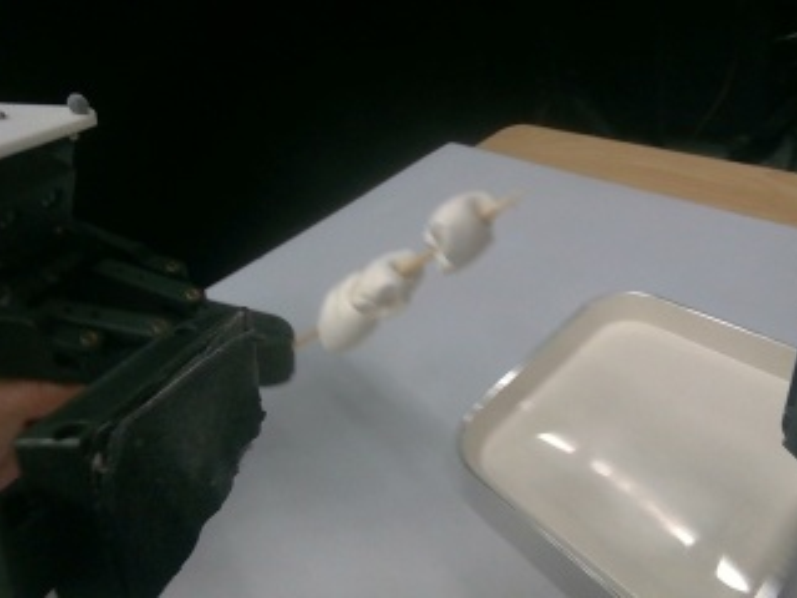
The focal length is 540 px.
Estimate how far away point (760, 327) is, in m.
0.302
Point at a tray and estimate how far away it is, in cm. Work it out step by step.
Location: (621, 434)
Endpoints: (548, 339), (795, 552)
Apparent size = sqrt((795 - 548)**2 + (552 - 339)**2) = 326 px
Real size ~ 15.3 cm
Distance = focal length * real size / apparent size = 540 * 15.3 / 326 = 25.3 cm
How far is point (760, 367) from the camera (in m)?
0.277
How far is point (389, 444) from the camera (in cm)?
30.9
